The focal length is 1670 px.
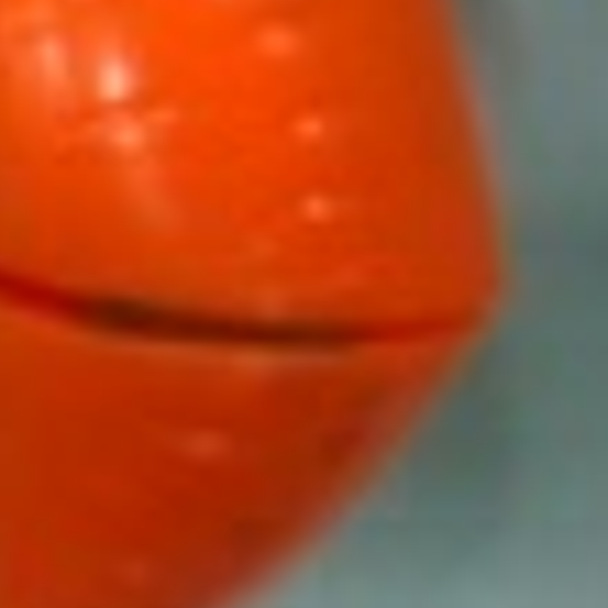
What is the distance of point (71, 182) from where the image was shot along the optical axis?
0.090 meters

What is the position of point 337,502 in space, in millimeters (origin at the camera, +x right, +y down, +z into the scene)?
(2, 12, 103)

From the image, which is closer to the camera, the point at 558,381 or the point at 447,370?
the point at 447,370

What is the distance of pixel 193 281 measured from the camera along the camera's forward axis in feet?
0.296

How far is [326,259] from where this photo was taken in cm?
9.1

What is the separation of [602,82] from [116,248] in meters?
0.050

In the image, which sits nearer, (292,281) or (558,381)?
(292,281)

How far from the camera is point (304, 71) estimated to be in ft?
0.298

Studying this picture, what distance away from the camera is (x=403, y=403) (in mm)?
97

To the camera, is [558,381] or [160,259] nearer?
[160,259]

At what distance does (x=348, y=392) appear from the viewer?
0.094m

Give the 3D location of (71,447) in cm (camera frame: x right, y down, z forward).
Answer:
(-1.3, 0.8, 9.6)

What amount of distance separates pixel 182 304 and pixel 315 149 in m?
0.011

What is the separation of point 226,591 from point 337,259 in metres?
0.025

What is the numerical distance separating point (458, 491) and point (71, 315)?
5.0 cm

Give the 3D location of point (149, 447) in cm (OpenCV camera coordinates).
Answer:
(-0.9, 0.8, 9.5)

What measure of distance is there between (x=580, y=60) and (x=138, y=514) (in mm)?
51

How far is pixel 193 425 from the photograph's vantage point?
0.093m

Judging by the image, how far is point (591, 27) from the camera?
0.411 feet

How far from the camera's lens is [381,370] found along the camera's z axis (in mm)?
94
